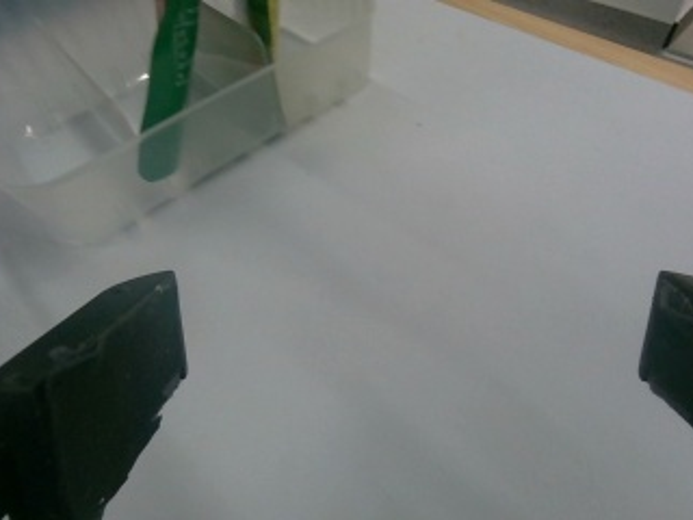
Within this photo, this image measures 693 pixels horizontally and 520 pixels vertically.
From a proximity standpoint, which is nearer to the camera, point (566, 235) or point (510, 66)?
point (566, 235)

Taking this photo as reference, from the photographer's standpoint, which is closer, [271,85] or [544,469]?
[544,469]

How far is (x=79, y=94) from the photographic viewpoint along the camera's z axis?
325 mm

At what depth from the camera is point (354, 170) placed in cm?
27.0

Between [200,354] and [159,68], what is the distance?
0.135 metres

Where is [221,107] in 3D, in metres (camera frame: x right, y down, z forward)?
(-0.064, -0.079, 0.245)

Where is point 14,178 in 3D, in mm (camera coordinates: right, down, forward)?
(-198, -48, 289)

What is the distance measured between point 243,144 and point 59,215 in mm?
100

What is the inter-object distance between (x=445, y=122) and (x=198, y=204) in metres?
0.154

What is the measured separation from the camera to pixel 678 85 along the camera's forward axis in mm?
310

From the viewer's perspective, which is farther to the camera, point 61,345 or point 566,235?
point 566,235

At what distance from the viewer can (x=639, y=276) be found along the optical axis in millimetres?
209

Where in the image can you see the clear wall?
(180, 131)

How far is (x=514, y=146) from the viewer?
0.879ft

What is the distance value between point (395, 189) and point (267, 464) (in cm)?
15.1

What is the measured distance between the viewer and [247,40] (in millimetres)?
251

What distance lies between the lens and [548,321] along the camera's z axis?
0.201m

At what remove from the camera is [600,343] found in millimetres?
192
